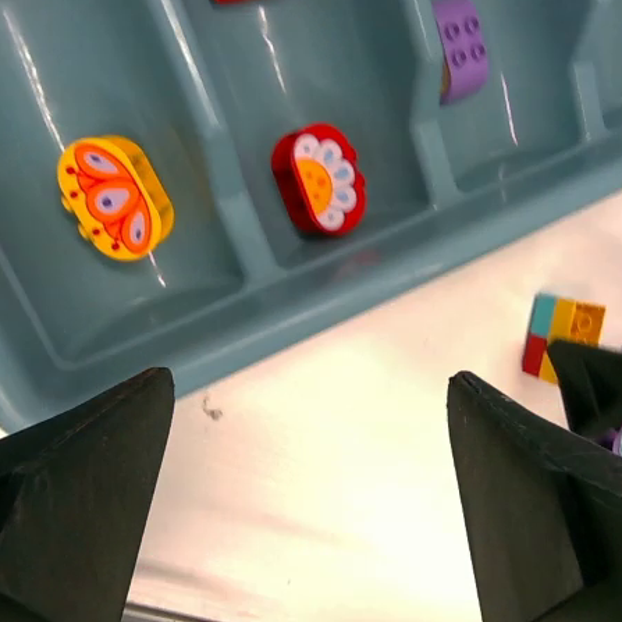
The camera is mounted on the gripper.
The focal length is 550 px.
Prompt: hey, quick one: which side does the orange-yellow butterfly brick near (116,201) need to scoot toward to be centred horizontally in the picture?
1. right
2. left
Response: 1

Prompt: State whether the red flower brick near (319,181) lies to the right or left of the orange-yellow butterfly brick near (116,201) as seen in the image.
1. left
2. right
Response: 2

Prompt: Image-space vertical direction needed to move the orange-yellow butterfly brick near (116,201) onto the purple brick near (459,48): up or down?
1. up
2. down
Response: 1

